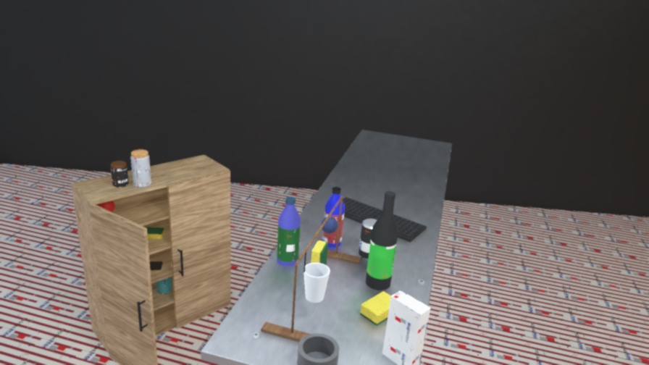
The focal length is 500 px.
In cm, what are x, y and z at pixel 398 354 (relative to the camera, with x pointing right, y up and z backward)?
(17.9, -41.4, -121.3)

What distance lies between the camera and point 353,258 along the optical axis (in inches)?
63.98

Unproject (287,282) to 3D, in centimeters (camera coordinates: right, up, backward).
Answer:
(-11.1, -29.9, -150.0)

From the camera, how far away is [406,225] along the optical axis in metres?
1.850

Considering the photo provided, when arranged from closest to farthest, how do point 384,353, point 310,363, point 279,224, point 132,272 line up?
point 310,363
point 384,353
point 279,224
point 132,272

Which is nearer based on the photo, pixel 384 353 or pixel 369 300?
pixel 384 353

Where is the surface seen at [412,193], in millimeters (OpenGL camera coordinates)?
(376, -48, -2154)

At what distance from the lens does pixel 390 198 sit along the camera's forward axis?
140.2 cm

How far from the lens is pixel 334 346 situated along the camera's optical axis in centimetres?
120.0

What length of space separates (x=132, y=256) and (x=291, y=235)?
0.767m

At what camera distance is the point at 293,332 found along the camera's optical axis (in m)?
1.285

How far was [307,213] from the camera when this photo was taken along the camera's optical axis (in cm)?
191.9

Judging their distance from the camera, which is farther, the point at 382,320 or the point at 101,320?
the point at 101,320

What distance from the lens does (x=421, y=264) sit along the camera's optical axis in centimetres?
164.5

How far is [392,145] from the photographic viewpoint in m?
2.705

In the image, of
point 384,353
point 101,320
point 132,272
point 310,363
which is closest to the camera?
point 310,363

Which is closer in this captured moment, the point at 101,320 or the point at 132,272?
the point at 132,272

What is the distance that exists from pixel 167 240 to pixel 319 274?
126.7 centimetres

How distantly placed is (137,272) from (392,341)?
1.160 metres

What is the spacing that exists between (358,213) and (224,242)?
907 mm

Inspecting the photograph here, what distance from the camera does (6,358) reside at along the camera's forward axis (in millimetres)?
2265

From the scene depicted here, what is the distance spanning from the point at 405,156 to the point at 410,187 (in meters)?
0.401

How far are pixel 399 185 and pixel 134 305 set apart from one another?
122.2 centimetres
